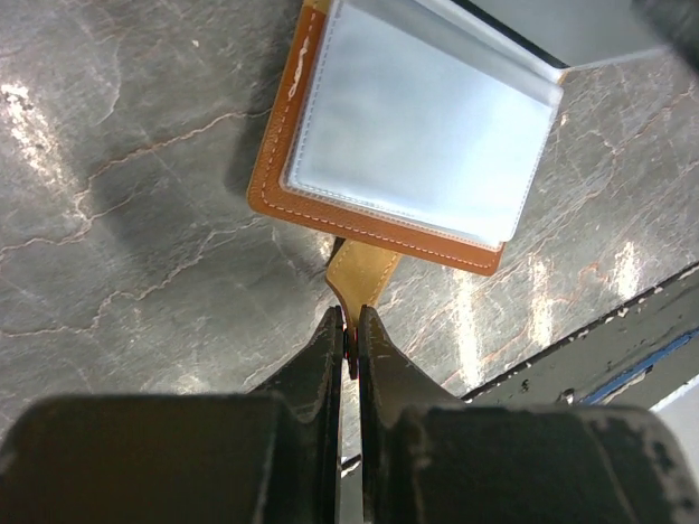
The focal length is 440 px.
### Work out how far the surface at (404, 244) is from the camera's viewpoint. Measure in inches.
It's 6.2 inches away.

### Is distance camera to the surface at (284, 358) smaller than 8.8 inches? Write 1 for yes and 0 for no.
1

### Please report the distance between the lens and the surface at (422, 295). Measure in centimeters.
18.3 centimeters or so.

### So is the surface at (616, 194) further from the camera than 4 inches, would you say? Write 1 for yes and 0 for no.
1

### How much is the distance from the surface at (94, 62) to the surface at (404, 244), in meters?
Roughly 0.105 meters in a straight line.

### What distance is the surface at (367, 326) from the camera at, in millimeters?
Looks like 122 millimeters.

